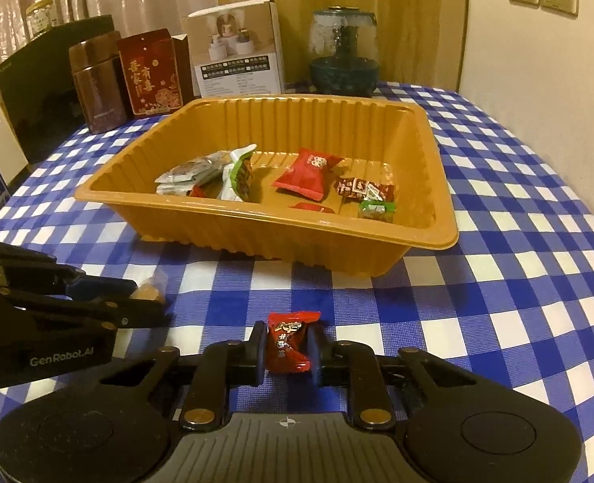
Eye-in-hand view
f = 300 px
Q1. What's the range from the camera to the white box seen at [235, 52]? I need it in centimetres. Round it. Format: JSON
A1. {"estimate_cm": 39}

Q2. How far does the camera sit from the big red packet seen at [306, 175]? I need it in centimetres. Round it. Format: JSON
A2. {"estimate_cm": 27}

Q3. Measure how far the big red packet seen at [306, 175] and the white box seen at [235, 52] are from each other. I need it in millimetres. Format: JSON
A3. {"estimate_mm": 283}

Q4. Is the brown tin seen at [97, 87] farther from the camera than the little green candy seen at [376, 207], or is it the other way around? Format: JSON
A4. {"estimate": "brown tin"}

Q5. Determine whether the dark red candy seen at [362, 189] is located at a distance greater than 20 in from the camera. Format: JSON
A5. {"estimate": false}

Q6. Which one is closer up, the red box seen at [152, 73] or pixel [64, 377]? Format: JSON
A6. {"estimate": "pixel [64, 377]"}

